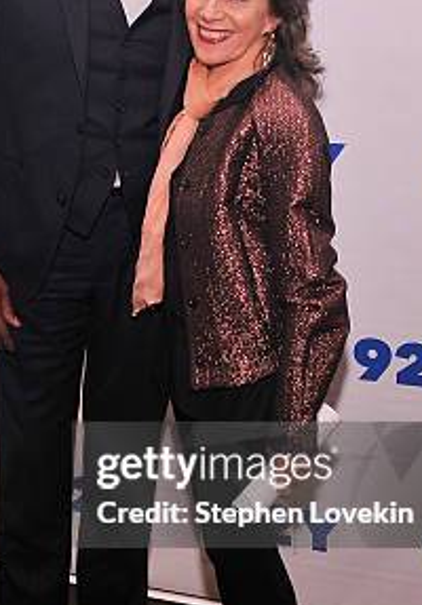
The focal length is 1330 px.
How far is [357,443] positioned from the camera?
9.46 ft

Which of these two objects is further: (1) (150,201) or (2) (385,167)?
(2) (385,167)

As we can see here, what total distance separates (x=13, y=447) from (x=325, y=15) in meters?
1.07

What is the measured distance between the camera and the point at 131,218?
2222mm

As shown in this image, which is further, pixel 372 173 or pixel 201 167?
pixel 372 173

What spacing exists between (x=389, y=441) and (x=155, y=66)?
1.10 meters

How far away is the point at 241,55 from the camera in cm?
206

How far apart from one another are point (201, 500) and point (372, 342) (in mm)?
678

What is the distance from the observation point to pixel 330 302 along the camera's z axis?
206 cm

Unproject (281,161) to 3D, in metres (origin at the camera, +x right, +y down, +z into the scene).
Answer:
(0.11, -0.22, 2.02)

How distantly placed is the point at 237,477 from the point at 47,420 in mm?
374

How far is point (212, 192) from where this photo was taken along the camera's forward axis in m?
2.05

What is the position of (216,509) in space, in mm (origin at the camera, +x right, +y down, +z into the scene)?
(8, 351, 2262)

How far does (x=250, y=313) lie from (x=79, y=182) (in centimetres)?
37

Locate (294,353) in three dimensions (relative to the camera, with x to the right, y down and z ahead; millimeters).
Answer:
(128, 78, 2055)

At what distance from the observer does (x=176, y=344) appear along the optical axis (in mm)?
2186

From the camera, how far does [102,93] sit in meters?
2.16

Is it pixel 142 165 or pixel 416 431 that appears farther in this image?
pixel 416 431

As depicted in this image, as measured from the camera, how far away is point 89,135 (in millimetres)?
2175

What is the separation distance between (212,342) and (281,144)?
1.09ft

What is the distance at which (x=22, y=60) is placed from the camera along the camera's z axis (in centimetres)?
217
